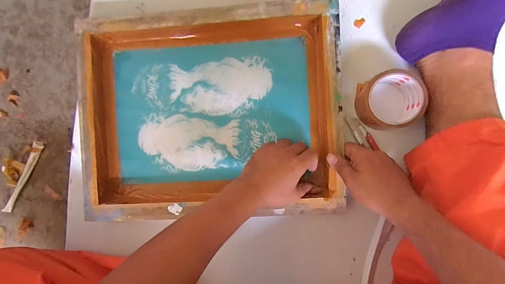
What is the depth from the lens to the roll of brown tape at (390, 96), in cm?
43.7
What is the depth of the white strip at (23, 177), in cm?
57.8
